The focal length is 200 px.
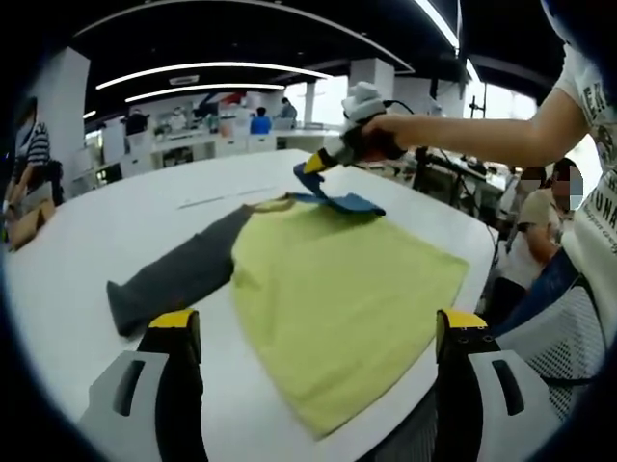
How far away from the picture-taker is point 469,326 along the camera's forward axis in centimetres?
7.3

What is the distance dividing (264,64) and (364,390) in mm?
5894

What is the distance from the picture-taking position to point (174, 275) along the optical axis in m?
0.241

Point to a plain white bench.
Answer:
[116,226]

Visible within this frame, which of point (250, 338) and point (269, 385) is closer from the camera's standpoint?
point (269, 385)

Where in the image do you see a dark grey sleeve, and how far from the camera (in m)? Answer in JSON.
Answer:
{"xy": [179, 279], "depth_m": 0.237}

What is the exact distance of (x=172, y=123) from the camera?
4.101 meters

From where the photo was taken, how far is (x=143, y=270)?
233 millimetres

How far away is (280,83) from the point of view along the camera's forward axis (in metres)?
5.563

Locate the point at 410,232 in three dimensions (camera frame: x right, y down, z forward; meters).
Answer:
(0.203, 0.012, 0.412)

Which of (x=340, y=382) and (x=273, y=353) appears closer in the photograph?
(x=340, y=382)

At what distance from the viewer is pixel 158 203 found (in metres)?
0.453

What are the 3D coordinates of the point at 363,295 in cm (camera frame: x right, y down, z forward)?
(6.2, 9.1, 25.4)

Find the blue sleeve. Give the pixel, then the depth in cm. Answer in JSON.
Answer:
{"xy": [342, 199], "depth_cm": 50.9}

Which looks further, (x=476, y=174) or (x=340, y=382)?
(x=476, y=174)

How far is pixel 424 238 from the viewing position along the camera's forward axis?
398 millimetres

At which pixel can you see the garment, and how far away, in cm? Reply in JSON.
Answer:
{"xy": [336, 297], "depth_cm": 24.9}

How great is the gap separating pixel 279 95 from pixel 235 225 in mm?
6934

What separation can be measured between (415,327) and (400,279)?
0.289ft

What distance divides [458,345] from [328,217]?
38.4 cm

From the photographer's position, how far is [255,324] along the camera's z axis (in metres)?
0.202
